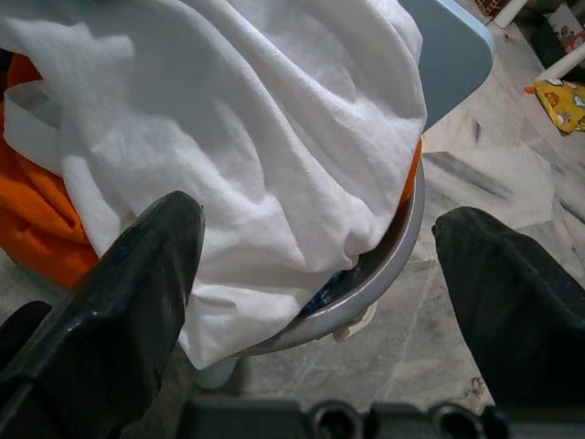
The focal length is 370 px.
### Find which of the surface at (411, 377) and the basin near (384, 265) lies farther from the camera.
the surface at (411, 377)

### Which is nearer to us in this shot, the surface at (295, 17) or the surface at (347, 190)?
the surface at (295, 17)

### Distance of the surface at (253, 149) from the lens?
0.172m

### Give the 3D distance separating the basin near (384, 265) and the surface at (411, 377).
0.720m

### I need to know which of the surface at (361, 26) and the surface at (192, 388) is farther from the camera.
the surface at (192, 388)

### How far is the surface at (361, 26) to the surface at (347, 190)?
0.081m

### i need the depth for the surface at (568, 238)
1.237m

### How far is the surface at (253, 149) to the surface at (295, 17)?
0.064m

